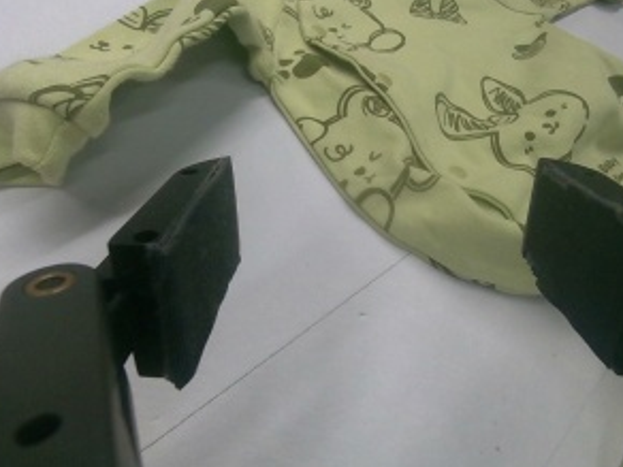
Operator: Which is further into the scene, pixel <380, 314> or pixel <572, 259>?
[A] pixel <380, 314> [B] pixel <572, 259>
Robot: [A]
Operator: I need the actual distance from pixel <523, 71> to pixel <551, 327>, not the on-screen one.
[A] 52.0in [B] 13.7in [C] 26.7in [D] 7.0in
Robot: [D]
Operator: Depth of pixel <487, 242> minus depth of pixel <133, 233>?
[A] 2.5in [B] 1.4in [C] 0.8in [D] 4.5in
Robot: [D]
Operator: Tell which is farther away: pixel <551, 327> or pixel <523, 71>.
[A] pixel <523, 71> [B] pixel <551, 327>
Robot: [A]
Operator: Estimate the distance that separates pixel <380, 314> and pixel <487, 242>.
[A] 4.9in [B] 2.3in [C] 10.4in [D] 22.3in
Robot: [B]
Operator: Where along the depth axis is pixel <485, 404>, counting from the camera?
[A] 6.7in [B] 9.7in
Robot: [A]
